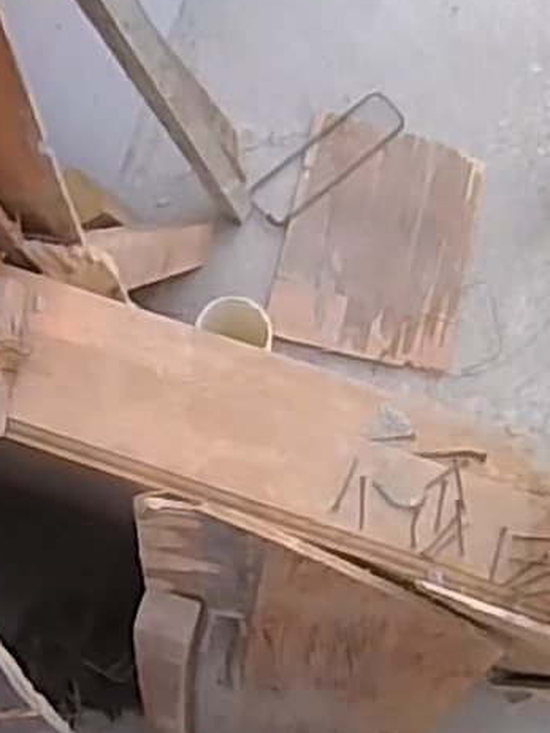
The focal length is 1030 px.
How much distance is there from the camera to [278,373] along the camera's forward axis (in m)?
0.653

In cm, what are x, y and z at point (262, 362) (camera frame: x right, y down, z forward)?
(-0.8, -0.2, 65.6)

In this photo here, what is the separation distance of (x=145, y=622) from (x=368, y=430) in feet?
0.664

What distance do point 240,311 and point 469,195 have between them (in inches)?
29.11

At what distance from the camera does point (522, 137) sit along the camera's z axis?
1.486 metres

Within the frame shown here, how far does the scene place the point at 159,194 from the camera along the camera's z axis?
1480mm

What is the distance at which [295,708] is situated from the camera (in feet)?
3.497

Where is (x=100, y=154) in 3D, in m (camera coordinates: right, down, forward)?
(-0.233, -0.284, 1.392)

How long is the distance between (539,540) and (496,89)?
1.103 m

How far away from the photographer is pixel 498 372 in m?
1.396

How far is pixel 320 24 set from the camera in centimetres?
155.2

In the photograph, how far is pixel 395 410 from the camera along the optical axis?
2.136ft

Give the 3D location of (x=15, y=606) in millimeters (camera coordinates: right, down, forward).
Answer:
(-291, 269, 1168)

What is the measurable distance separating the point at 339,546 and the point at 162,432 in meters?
0.128

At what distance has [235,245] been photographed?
143.3cm

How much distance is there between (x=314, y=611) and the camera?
0.718 metres

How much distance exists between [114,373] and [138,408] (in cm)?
2.6
